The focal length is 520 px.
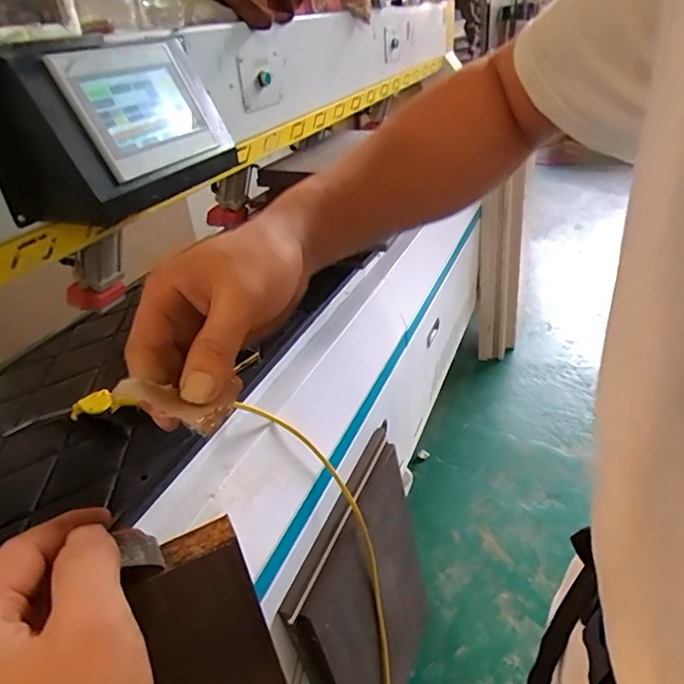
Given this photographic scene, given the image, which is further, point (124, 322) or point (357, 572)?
point (124, 322)

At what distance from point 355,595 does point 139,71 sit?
88.7 cm

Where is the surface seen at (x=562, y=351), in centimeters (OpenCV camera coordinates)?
(93.9, 4.1, 222.5)

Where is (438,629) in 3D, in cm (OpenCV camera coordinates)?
(24.2, 71.5, 129.7)

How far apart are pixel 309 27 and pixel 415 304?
698mm

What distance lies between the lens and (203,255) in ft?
0.95

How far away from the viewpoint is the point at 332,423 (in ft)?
2.98

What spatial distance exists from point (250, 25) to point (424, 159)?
805mm

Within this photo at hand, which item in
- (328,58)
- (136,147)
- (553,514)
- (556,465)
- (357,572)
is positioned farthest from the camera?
(556,465)

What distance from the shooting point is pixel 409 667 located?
4.008 ft

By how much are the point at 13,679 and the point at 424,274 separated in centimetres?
123.4

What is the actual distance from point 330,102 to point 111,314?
2.513ft

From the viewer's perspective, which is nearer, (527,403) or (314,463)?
(314,463)

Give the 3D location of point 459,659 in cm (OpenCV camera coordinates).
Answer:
(28.1, 75.8, 124.3)

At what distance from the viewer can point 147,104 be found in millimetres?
670

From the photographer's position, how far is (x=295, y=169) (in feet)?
4.15

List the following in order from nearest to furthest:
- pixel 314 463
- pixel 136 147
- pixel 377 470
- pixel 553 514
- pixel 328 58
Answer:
pixel 136 147 → pixel 314 463 → pixel 377 470 → pixel 328 58 → pixel 553 514

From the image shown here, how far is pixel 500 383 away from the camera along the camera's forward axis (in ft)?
6.98

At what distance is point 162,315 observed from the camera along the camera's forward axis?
0.952 ft

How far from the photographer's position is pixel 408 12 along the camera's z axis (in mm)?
1763

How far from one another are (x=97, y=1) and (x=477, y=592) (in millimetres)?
1508

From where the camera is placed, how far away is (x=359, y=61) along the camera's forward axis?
1488 millimetres

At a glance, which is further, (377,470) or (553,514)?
(553,514)
